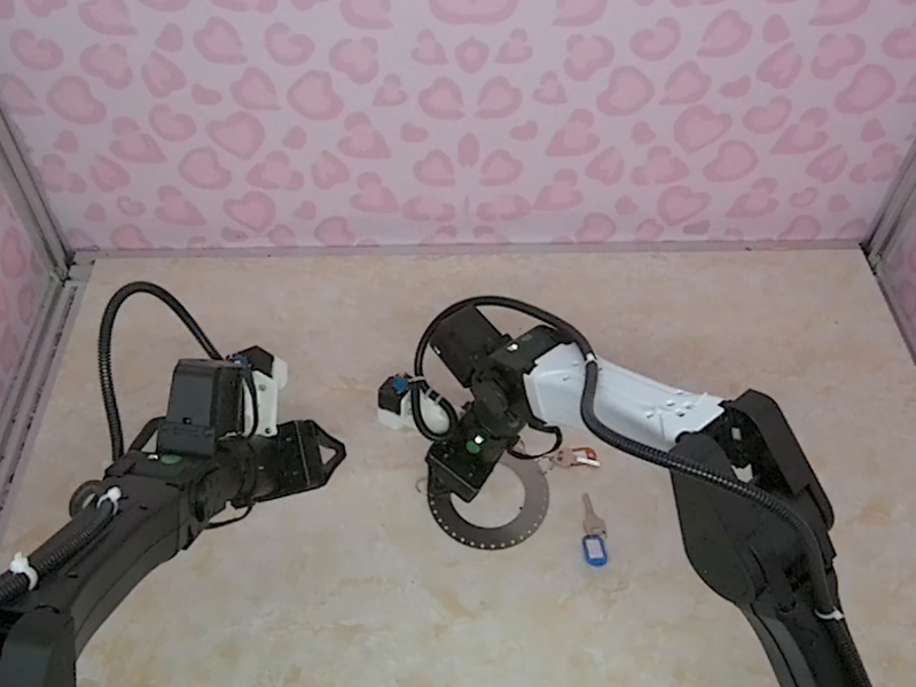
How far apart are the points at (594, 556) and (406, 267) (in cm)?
48.8
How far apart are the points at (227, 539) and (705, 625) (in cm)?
51.6
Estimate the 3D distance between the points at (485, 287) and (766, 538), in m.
0.643
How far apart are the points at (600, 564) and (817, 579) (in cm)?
32.2
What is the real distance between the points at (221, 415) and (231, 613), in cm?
28.4
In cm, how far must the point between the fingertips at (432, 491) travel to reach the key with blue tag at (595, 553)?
19.1
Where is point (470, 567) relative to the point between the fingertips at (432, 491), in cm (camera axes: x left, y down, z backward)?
-4.1, 7.3, 4.6
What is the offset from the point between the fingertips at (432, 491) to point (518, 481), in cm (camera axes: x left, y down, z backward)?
-10.0, -0.8, -2.0
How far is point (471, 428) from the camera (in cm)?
86.6
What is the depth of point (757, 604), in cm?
61.6
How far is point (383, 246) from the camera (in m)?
1.259
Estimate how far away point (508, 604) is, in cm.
90.4
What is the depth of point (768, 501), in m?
0.536
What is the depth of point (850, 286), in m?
1.208
